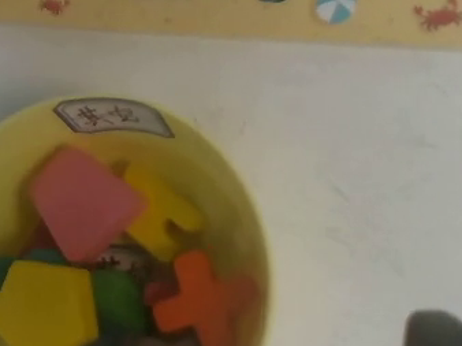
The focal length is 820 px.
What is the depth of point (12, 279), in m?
0.281
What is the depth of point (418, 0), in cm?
28.4
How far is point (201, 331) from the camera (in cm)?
26.9
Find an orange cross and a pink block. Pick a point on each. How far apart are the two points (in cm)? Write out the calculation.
Orange cross: at (197, 302), depth ≈ 27.0 cm
Pink block: at (82, 204), depth ≈ 28.6 cm
Offset in the image plane ≈ 5.1 cm
Depth offset = 28.6 - 27.0 = 1.6 cm
Straight-line distance = √(offset in the image plane² + depth offset²) = √(5.1² + 1.6²) = 5.3 cm
